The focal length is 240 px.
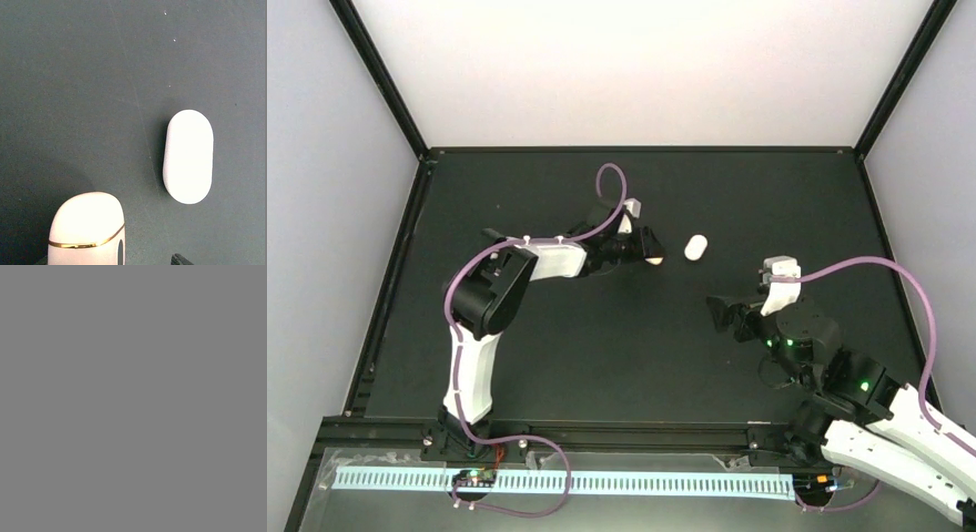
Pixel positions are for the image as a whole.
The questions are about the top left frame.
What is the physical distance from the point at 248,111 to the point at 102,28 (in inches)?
8.13

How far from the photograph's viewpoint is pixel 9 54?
0.332 feet

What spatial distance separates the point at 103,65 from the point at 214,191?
139 millimetres

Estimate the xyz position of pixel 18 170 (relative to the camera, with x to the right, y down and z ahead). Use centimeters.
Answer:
(-4.8, 1.6, 9.7)

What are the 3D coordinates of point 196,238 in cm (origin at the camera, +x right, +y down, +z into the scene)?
(4.7, 7.8, 17.8)

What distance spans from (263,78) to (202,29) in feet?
0.504

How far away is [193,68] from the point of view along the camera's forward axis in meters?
0.211

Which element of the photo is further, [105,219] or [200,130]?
[200,130]

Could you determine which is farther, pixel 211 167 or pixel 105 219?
pixel 211 167

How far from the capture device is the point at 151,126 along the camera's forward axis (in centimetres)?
16.0

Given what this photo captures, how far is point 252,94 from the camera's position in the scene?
298 millimetres

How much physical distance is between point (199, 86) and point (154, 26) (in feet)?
0.215

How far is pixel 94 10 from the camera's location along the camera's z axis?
5.50 inches

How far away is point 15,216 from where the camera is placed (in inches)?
3.69

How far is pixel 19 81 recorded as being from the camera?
0.103 m

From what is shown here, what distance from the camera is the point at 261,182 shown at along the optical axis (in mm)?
280

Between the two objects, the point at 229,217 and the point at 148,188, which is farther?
the point at 229,217
